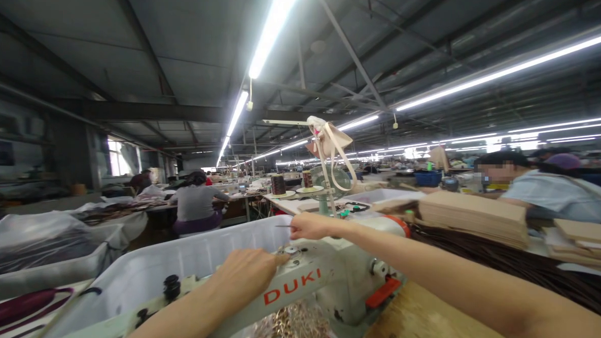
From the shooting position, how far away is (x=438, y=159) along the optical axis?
5.750 ft

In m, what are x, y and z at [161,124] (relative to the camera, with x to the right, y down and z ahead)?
(-5.600, -2.381, 6.486)

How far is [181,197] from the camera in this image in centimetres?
163.0

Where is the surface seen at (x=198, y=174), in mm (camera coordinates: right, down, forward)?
(-1183, 88, 1870)

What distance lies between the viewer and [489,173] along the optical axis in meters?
1.14

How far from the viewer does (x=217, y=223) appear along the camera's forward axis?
1.86 metres

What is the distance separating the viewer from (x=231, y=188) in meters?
2.33

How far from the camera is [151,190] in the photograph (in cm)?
243.9

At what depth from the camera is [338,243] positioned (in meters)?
0.35

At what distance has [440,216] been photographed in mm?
782

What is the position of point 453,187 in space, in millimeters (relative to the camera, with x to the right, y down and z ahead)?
(1269, 208, 1260)

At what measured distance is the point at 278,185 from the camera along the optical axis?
66.5 cm
